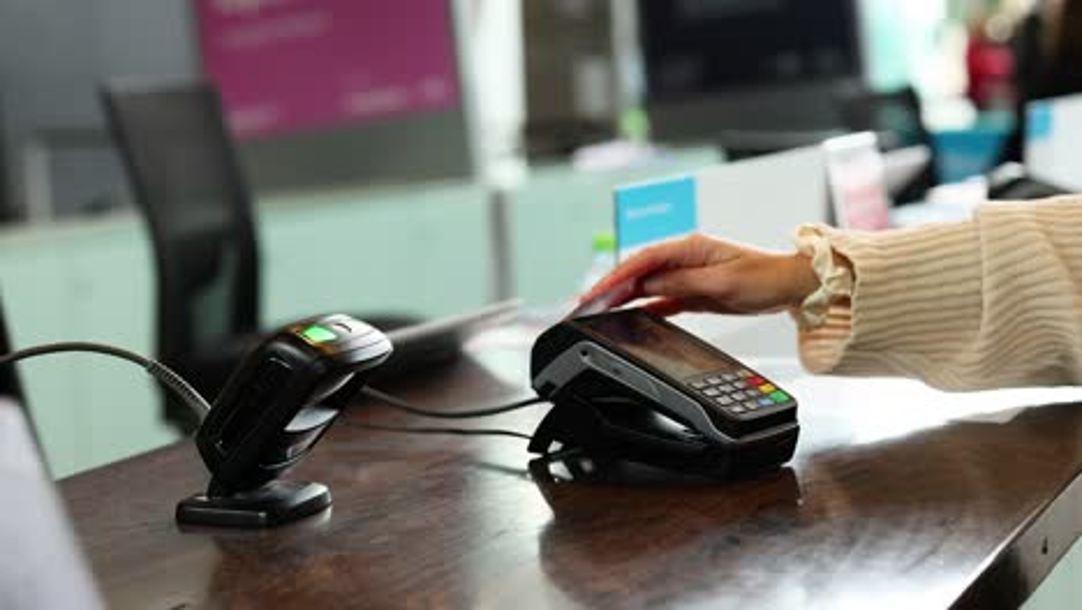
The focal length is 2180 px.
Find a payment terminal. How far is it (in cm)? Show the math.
Pixel: (657, 398)
Opposite edges: (532, 363), (796, 435)
Size in pixels = sqrt((796 - 532)^2 + (435 - 363)^2) = 274 px
Actual size: about 18.6 cm
Depth = focal length * actual size / size in pixels = 2180 * 18.6 / 274 = 148.0 cm
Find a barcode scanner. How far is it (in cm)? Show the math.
Pixel: (278, 421)
Opposite edges: (211, 523), (347, 317)
Size in pixels = sqrt((347 - 211)^2 + (523 - 317)^2) = 247 px
Actual size: about 16.0 cm
Depth = focal length * actual size / size in pixels = 2180 * 16.0 / 247 = 141.2 cm
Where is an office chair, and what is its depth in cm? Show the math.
Pixel: (195, 229)
Opposite edges: (162, 86), (195, 428)
Size in pixels = sqrt((195 - 162)^2 + (428 - 86)^2) = 344 px
Actual size: about 49.8 cm
Depth = focal length * actual size / size in pixels = 2180 * 49.8 / 344 = 315.6 cm
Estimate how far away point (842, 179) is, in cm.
216.5
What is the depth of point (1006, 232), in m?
1.61
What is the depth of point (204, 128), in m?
3.23
